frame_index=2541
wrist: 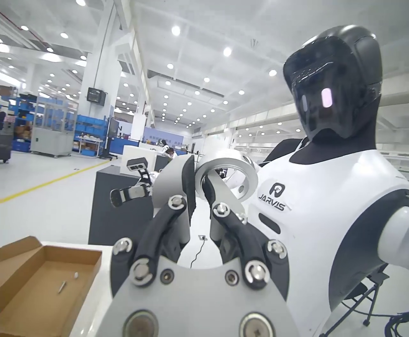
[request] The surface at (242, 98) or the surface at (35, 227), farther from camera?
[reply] surface at (242, 98)
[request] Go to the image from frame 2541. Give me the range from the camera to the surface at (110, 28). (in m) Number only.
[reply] 4.69
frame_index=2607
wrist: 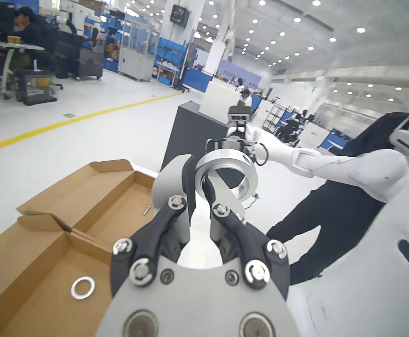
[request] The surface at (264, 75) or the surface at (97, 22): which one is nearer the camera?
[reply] surface at (97, 22)
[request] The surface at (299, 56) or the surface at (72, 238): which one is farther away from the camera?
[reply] surface at (299, 56)
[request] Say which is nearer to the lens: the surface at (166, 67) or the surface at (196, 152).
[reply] surface at (196, 152)
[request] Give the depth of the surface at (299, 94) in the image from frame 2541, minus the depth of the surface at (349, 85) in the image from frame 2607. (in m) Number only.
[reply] -5.34
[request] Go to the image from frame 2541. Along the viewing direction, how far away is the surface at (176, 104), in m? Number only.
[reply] 8.13
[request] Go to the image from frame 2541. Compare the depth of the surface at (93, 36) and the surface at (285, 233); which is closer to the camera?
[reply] surface at (285, 233)
